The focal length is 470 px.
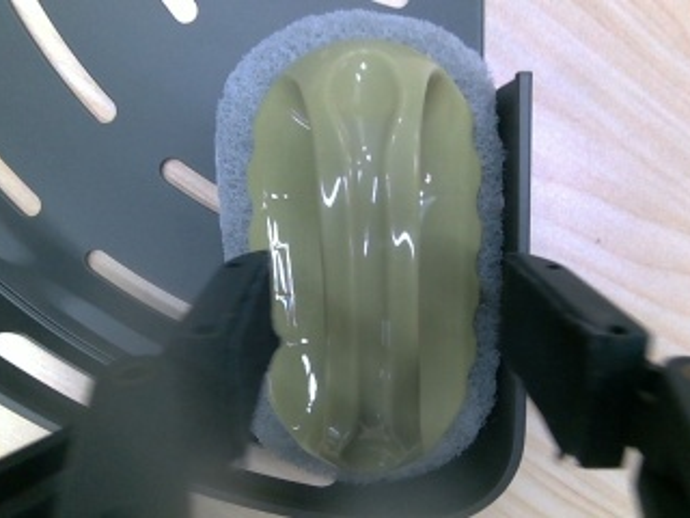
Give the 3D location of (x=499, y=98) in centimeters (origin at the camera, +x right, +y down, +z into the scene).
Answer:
(3.6, -3.8, 11.0)

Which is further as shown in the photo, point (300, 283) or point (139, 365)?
point (300, 283)

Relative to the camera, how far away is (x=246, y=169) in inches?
4.33

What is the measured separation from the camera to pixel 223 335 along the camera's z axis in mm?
73

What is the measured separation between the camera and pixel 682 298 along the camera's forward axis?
16.2 centimetres

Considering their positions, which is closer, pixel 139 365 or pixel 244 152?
pixel 139 365

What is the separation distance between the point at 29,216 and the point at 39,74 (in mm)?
46

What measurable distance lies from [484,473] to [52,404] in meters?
0.125

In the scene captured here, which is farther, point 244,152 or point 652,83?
point 652,83

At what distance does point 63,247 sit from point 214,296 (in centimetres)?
10.1

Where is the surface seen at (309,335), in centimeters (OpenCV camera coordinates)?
(-0.7, 1.6, 9.8)

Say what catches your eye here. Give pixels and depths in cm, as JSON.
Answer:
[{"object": "tray", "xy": [20, 249], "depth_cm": 15.6}]

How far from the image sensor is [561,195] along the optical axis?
15.5cm

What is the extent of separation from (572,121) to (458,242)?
0.266 ft

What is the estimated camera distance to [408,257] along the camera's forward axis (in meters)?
0.093

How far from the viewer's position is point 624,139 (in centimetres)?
15.2

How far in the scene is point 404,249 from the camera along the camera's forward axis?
93 mm

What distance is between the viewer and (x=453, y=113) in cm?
9.7
